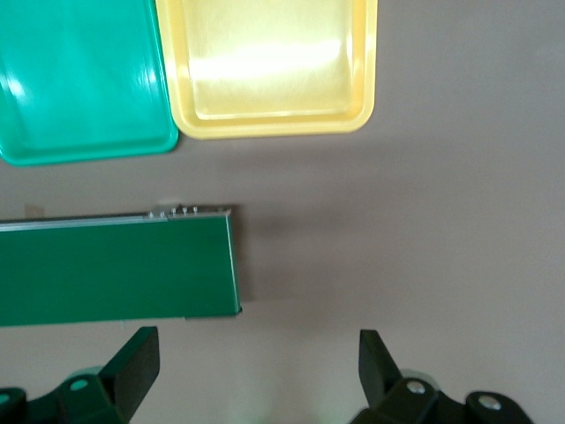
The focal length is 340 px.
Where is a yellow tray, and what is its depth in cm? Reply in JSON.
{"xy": [256, 66], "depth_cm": 45.3}
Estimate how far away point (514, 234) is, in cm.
53.0
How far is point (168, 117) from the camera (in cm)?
46.2
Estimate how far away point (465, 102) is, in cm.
46.8
